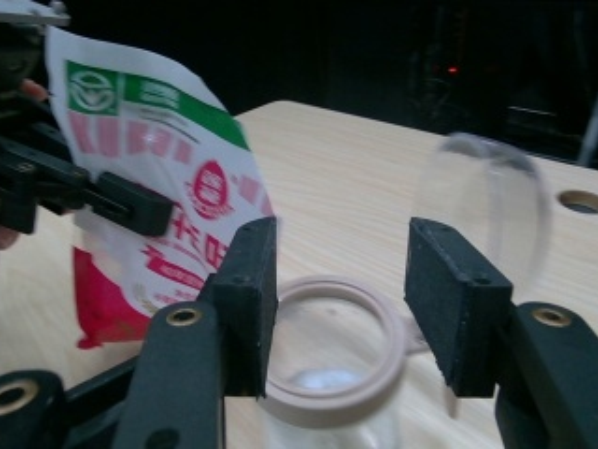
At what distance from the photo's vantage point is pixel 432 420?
0.244 m

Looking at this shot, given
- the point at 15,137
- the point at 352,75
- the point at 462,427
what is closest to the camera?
the point at 15,137

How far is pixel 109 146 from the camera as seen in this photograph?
0.190 metres

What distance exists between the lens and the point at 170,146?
184 mm

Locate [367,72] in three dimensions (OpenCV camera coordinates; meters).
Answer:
(0.274, -0.610, 1.614)

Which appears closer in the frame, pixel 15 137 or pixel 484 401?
pixel 15 137

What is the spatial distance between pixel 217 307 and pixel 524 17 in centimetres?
177.1

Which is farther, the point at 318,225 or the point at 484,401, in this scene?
the point at 318,225

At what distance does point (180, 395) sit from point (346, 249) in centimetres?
34.1

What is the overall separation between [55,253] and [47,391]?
42.6 centimetres

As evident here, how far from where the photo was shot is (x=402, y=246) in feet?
1.265

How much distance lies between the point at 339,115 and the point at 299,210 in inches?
11.99

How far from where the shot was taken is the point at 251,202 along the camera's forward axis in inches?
7.25

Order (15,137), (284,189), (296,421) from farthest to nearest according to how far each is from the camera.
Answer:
(284,189) > (15,137) > (296,421)

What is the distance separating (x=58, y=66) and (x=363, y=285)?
173mm

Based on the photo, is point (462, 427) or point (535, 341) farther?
point (462, 427)

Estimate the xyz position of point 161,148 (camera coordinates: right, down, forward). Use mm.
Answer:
(-63, -35, 186)

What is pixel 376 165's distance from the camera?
20.84 inches

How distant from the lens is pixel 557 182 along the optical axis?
45.6 cm

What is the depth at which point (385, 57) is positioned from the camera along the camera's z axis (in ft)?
5.146

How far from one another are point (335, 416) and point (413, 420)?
4.33 inches

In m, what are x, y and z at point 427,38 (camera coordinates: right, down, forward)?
(0.601, -0.871, 1.880)

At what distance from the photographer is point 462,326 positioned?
0.074 metres
